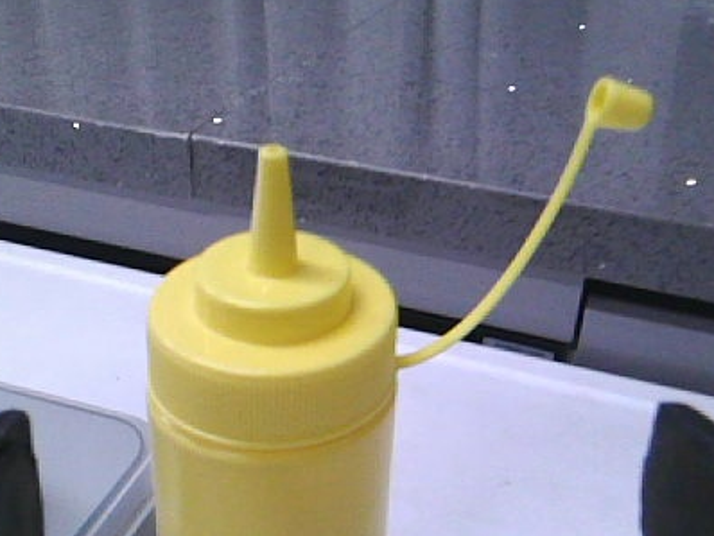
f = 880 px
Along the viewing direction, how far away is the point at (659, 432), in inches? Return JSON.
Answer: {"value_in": 4.4}
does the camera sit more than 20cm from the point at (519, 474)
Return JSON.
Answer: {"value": true}
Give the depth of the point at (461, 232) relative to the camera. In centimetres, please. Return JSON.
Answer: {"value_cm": 45.5}
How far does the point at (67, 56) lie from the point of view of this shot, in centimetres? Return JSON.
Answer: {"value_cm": 60.9}
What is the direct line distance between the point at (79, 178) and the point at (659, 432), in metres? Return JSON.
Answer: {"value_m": 0.466}
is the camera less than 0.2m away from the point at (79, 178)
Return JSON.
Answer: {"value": false}
